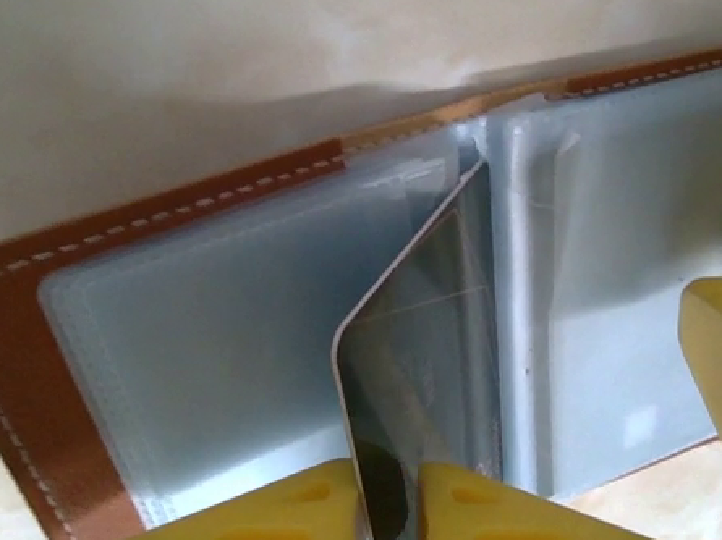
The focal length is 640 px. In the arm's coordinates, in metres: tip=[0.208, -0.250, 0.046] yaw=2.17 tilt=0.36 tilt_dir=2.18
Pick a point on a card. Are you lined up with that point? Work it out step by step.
Card: pixel (423, 353)
Going straight down, the gripper lands at: (393, 491)
Offset right in the image: about 0.007 m
Offset up in the image: about 0.018 m
Image right, in the arm's axes = (cos(yaw), sin(yaw)) = (cos(2.17), sin(2.17)) = (-0.564, 0.826)
Image up, in the arm's axes = (-sin(yaw), cos(yaw)) = (-0.826, -0.564)
Move = offset right * image right + offset up * image up = 0.007 * (-0.564, 0.826) + 0.018 * (-0.826, -0.564) = (-0.019, -0.004) m
New position = tip + move = (0.208, -0.250) + (-0.019, -0.004) = (0.189, -0.254) m
Length of the move = sqrt((-0.019)^2 + (-0.004)^2) = 0.019 m
Lined up (within 0.02 m)? 0.019 < 0.02, so yes
